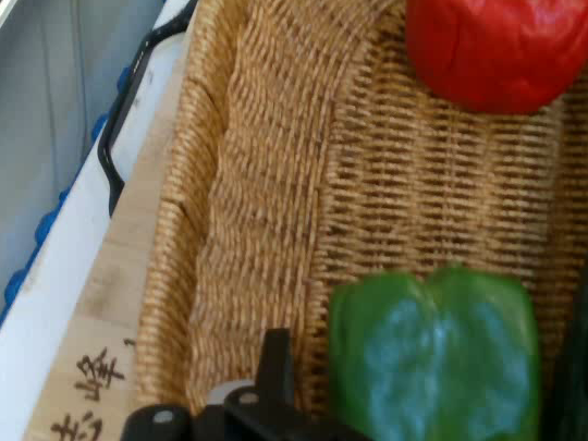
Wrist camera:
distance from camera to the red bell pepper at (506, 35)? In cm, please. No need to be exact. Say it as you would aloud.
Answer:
twenty-four centimetres
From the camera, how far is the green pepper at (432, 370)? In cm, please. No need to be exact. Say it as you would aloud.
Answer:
twenty-two centimetres
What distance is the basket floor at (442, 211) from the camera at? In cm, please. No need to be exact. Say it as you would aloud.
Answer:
twenty-eight centimetres
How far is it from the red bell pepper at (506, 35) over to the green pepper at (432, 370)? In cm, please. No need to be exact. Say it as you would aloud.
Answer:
twelve centimetres
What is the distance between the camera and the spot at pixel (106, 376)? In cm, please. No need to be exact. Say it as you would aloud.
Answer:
twenty-six centimetres
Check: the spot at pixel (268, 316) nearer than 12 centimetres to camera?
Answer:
no
